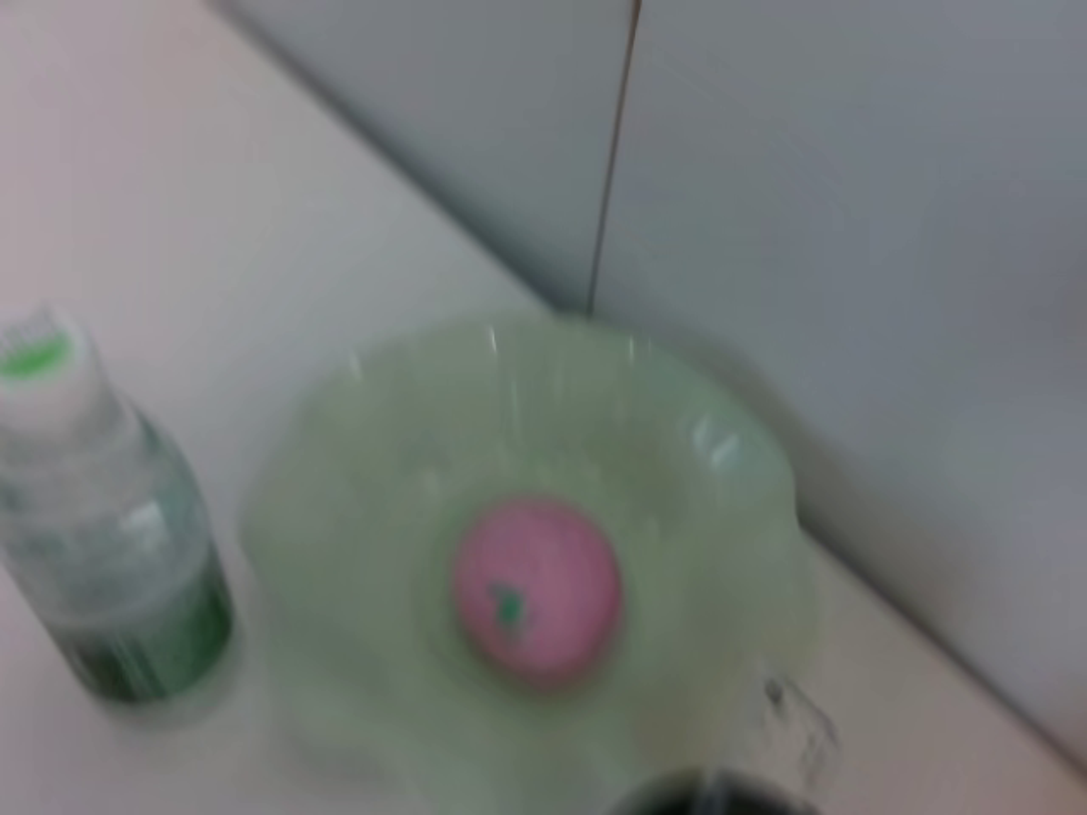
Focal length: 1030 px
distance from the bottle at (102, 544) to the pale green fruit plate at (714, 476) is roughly 0.24 m
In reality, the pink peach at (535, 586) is 0.07 m wide.
